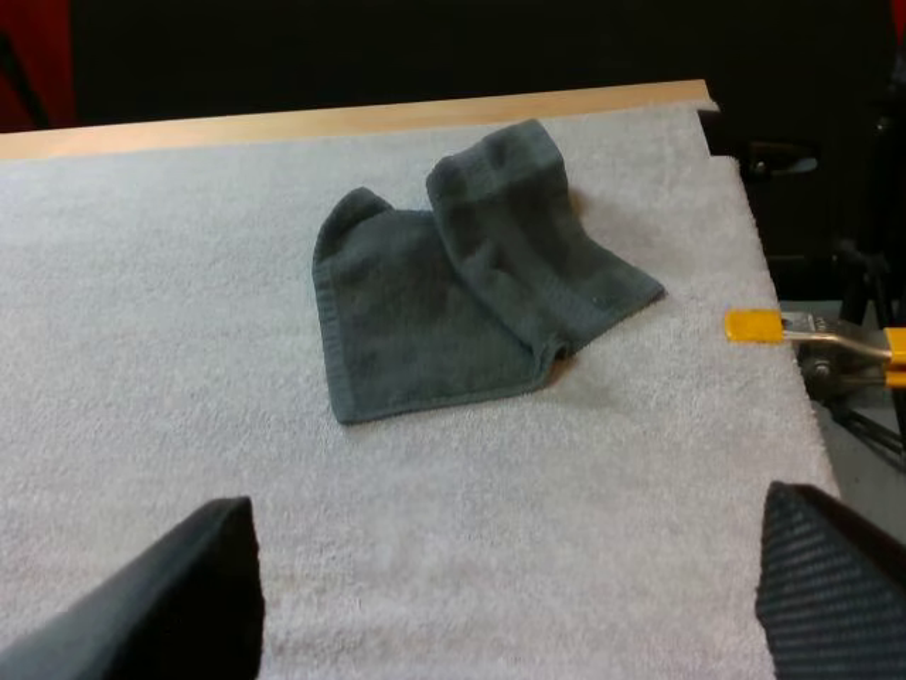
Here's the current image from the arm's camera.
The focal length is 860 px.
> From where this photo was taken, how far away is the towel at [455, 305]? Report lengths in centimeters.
57.2 cm.
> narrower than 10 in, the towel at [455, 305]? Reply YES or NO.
YES
